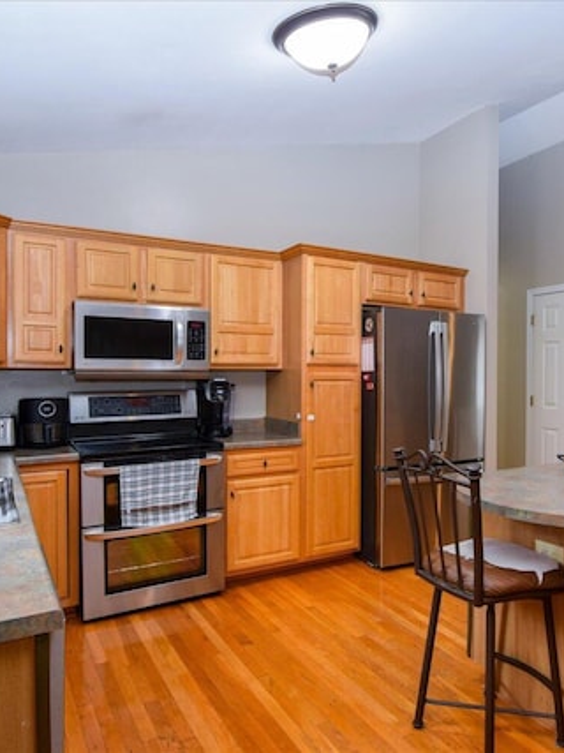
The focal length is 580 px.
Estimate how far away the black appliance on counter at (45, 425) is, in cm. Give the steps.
Edges: (42, 397), (42, 448)
Actual size ≈ 28.3 cm
Size in pixels = 448 − 397 = 51 px
Depth = focal length × actual size ÷ size in pixels = 580 × 28.3 ÷ 51 = 321.8 cm
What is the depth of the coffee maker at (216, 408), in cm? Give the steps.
Edges: (217, 377), (213, 439)
Actual size ≈ 39.6 cm
Size in pixels = √((217 − 213)² + (439 − 377)²) = 62 px
Depth = focal length × actual size ÷ size in pixels = 580 × 39.6 ÷ 62 = 370.5 cm
